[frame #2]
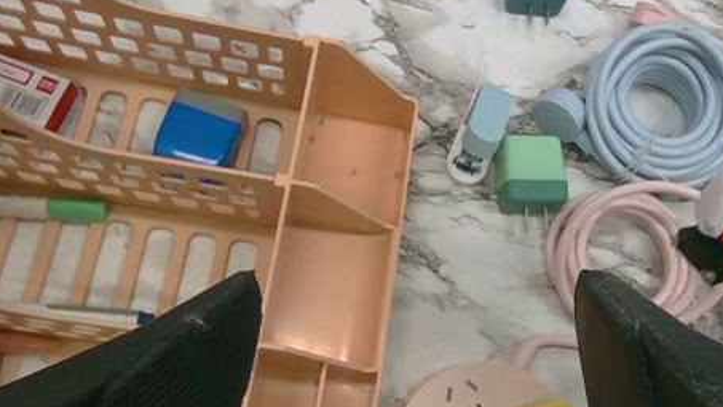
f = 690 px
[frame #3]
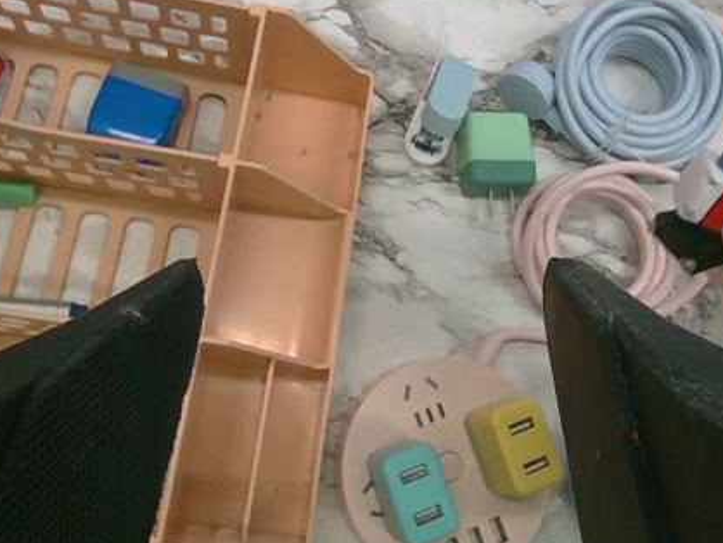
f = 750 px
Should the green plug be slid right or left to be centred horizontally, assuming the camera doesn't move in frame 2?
Left.
